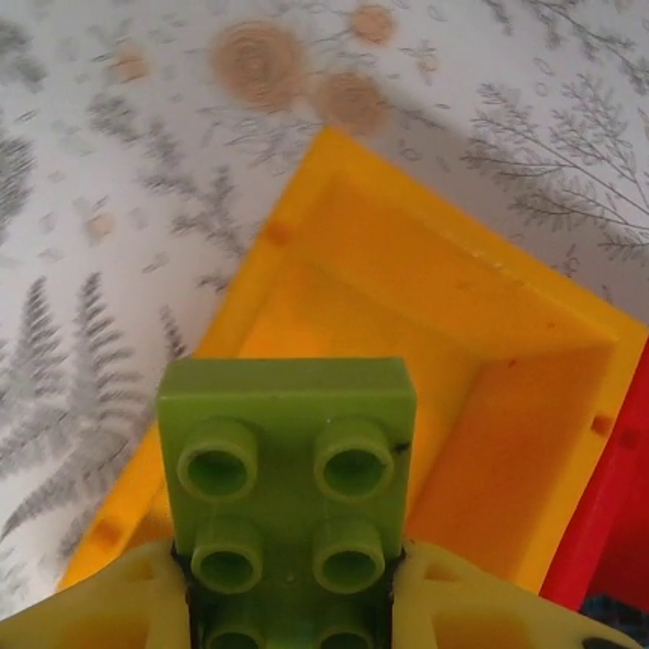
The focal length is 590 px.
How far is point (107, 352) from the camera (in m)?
0.222
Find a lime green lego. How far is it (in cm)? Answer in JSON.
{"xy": [289, 452], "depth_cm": 7.3}
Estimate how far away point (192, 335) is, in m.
0.229
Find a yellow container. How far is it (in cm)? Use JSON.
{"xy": [366, 264], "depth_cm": 21.0}
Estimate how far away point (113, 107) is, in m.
0.229
